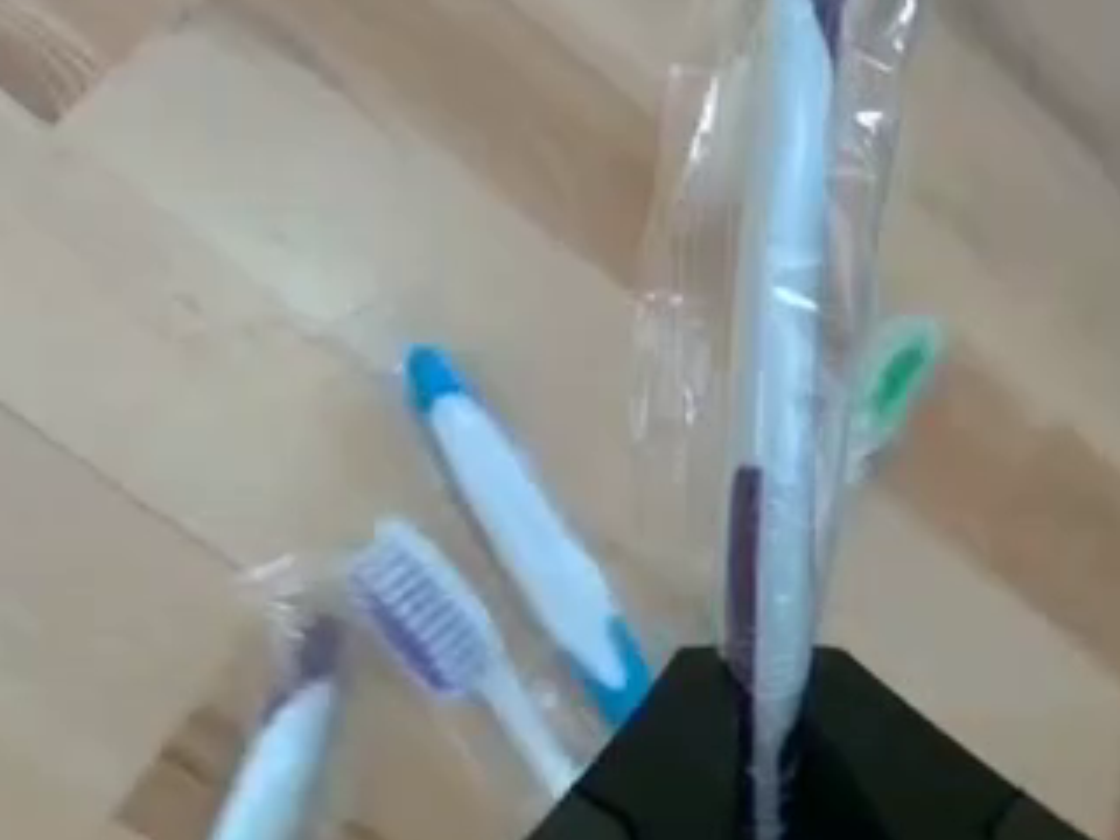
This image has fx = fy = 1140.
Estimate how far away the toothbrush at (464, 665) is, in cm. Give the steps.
True span ≈ 1.5 cm
Edges: (431, 691), (500, 638)
Span in the image = √((500 − 431)² + (691 − 638)²) = 87 px
Distance = focal length × true span / span in the image = 1140 × 1.5 / 87 = 19.7 cm
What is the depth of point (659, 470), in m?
0.224
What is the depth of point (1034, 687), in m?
0.244
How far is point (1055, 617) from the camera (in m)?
0.249
